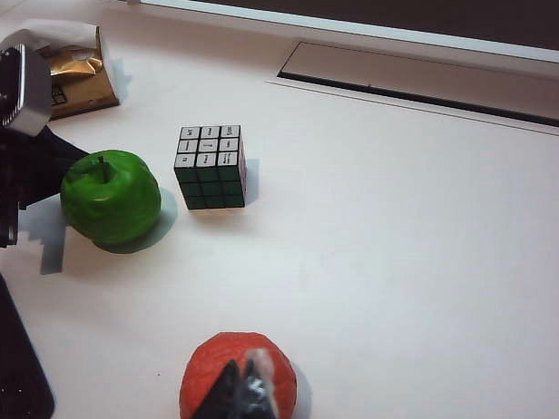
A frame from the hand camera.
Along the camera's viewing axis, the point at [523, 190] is 40.2 cm out.
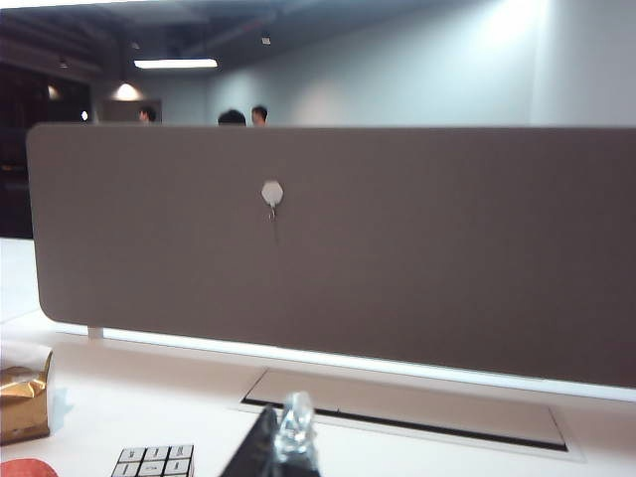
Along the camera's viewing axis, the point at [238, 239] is 65.8 cm out.
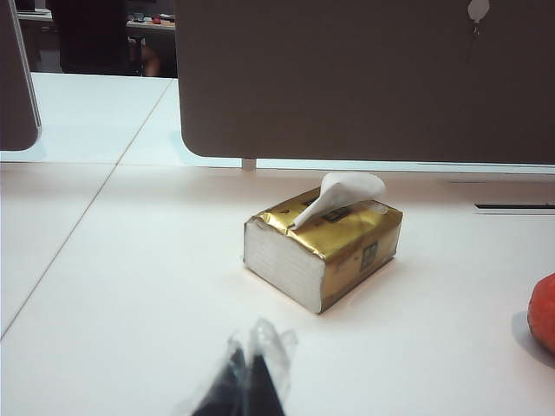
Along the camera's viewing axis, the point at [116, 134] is 73.0 cm out.
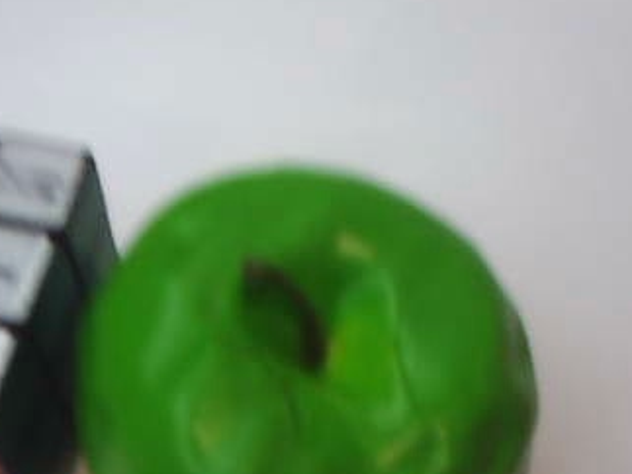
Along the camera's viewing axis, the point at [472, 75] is 25.7 cm out.
